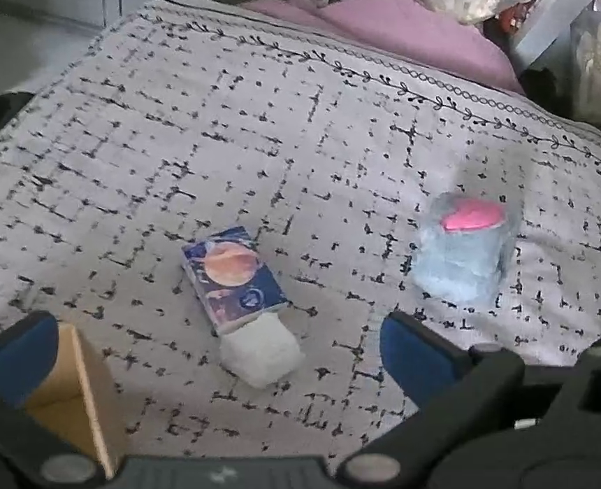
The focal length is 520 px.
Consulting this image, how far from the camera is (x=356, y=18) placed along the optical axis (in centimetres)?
62.7

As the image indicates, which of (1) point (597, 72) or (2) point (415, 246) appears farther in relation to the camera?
(1) point (597, 72)

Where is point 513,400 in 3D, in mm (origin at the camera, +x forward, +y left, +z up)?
(90, -41, -30)

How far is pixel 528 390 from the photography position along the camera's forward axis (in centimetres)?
9.0

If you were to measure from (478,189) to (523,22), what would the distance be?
1.284 ft

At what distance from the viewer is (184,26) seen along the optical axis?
540 millimetres

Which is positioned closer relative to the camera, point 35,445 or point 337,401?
point 35,445

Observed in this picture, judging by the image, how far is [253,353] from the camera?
32.7 cm

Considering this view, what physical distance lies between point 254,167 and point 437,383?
0.351m

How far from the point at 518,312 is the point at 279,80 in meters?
0.318

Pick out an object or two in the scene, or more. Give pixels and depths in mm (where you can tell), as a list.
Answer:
- patterned bedspread (298, 118): 484 mm
- pink blanket (403, 34): 619 mm
- cardboard box (78, 398)

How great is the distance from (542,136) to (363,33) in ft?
0.851

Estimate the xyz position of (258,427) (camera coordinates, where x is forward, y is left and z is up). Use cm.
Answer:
(31.8, 2.4, -11.7)

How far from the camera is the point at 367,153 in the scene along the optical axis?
471 millimetres

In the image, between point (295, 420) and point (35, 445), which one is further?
point (295, 420)

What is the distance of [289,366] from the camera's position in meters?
0.333

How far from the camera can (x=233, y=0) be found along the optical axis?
67.3 cm

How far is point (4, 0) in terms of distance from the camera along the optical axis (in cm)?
126.8
